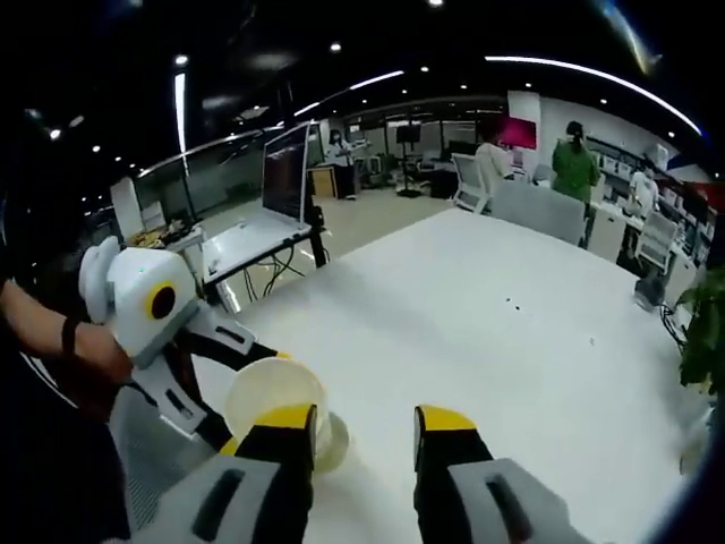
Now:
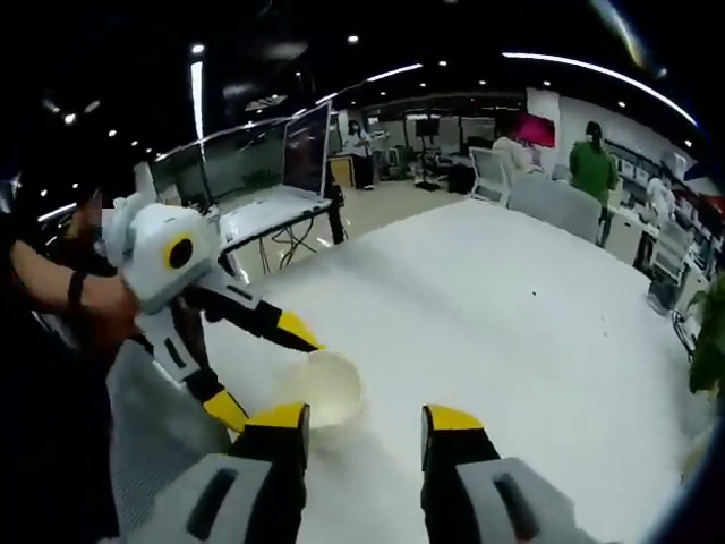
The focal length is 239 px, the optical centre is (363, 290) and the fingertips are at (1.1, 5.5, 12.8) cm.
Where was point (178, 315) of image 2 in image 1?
[172, 359]
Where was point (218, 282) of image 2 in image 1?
[206, 325]
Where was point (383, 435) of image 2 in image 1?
[371, 465]
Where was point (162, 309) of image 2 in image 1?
[154, 360]
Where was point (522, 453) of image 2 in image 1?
[515, 455]
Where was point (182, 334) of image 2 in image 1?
[180, 379]
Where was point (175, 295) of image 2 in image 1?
[164, 344]
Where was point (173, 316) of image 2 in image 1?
[168, 363]
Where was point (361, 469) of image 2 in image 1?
[352, 494]
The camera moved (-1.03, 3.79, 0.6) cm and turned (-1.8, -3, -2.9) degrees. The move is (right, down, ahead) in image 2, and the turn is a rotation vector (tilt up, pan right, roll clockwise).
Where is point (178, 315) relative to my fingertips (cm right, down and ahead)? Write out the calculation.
Match in image 1: (172, 359)
Lens distortion: too large to triangulate
Depth by eye ≈ 15.8 cm
Right of the camera ≈ -15.8 cm
Down from the camera ≈ 2.1 cm
Offset = (right, down, depth) - fingertips = (-15.8, 2.1, 15.8) - (1.1, 5.5, 12.8) = (-16.9, -3.4, 3.0) cm
Between the fingers? no
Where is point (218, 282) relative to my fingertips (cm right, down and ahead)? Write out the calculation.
Match in image 1: (206, 325)
Lens distortion: too large to triangulate
Depth by eye ≈ 17.9 cm
Right of the camera ≈ -12.6 cm
Down from the camera ≈ -0.7 cm
Offset = (right, down, depth) - fingertips = (-12.6, -0.7, 17.9) - (1.1, 5.5, 12.8) = (-13.7, -6.2, 5.1) cm
Between the fingers? no
